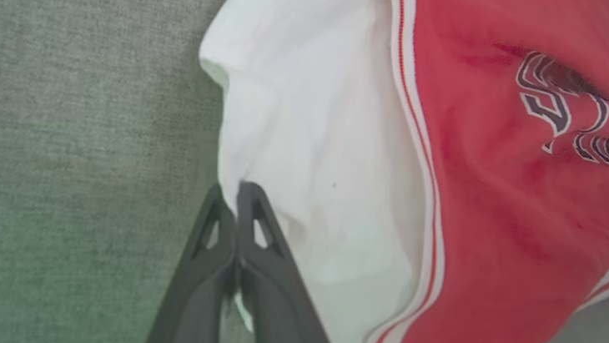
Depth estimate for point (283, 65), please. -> Around 14.1cm.
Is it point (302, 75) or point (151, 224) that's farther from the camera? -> Point (302, 75).
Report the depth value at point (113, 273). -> Around 10.9cm.
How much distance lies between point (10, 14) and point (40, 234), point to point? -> Around 6.1cm.
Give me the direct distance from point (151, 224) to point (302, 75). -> Around 7.3cm.
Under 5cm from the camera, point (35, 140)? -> No.
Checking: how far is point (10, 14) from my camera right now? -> Around 9.8cm.
